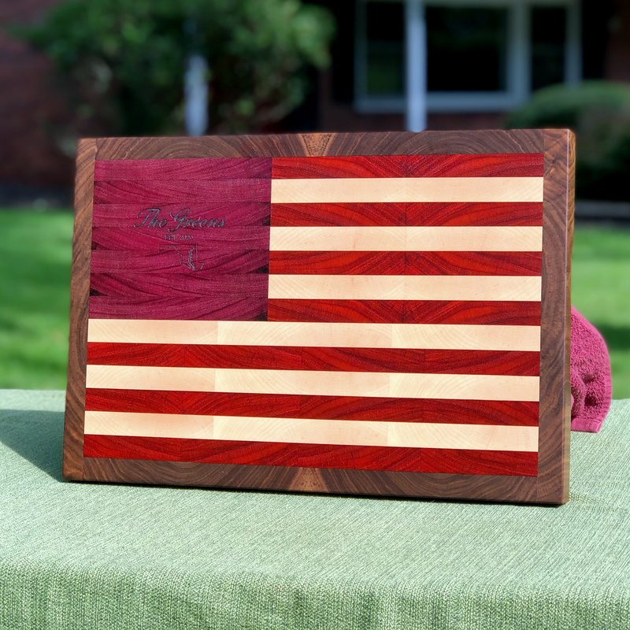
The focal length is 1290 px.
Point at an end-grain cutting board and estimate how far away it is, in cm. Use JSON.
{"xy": [324, 312], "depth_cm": 115.8}
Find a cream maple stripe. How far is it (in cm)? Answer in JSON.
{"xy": [317, 334], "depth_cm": 115.8}
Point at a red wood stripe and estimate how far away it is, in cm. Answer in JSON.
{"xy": [310, 457], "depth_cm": 115.0}
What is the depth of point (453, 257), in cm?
113.9
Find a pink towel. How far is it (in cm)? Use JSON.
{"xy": [588, 376], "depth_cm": 138.0}
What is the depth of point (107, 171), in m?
1.203
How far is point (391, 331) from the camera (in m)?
1.148
